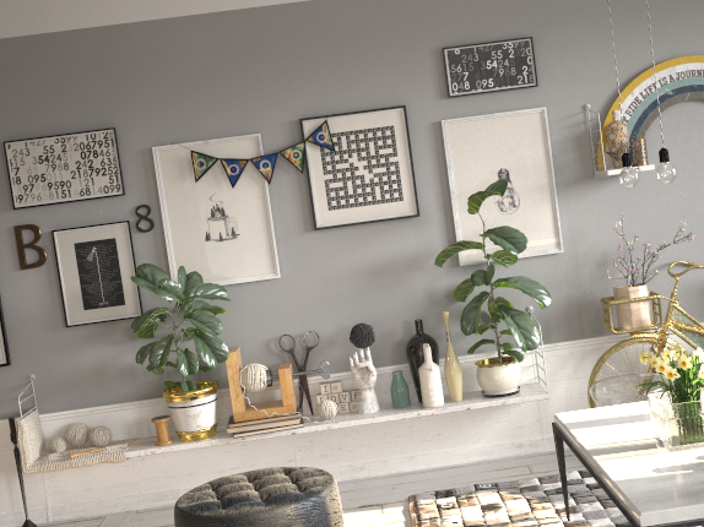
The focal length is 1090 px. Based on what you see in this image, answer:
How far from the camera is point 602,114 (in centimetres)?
588

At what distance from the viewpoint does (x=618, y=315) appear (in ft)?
18.9

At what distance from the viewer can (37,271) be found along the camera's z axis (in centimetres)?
595

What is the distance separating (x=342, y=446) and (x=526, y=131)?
201 cm

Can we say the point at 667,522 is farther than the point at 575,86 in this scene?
No

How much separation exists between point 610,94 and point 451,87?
0.87m

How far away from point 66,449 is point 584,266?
9.81 ft

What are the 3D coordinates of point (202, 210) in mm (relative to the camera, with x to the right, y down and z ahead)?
(-802, -289, 5908)

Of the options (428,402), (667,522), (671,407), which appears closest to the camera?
(667,522)

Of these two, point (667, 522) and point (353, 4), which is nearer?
point (667, 522)

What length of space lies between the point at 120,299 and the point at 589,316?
8.42 feet

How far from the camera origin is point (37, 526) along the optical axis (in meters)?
5.97

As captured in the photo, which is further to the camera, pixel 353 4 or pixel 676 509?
pixel 353 4

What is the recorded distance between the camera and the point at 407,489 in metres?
5.68

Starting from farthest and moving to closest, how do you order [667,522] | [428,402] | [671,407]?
[428,402]
[671,407]
[667,522]

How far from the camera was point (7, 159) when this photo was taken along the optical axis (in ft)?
19.3

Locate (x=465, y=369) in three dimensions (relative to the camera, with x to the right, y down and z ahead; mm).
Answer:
(629, 587, 5990)

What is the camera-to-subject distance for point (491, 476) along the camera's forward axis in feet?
18.7

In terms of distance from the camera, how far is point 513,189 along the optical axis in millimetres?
5893

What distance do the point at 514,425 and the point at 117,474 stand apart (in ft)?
7.22

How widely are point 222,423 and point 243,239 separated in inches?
40.2

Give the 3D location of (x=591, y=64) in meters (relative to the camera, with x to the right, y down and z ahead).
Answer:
(1.31, -1.09, 5.87)

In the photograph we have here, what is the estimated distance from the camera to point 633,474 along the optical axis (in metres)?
3.68
